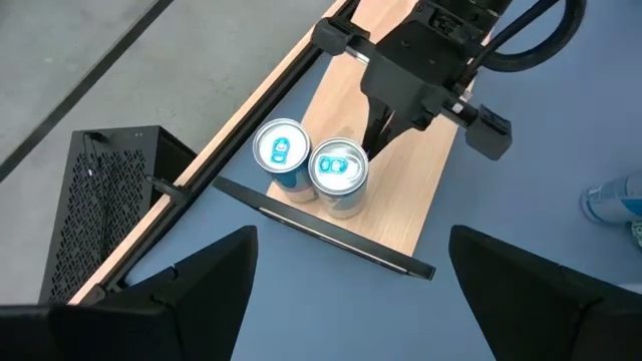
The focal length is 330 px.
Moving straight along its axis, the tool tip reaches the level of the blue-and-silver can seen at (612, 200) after 0.25 meters.
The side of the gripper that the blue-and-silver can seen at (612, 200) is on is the right.
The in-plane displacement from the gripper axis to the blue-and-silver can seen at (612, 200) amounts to 0.33 meters right and 0.09 meters down.
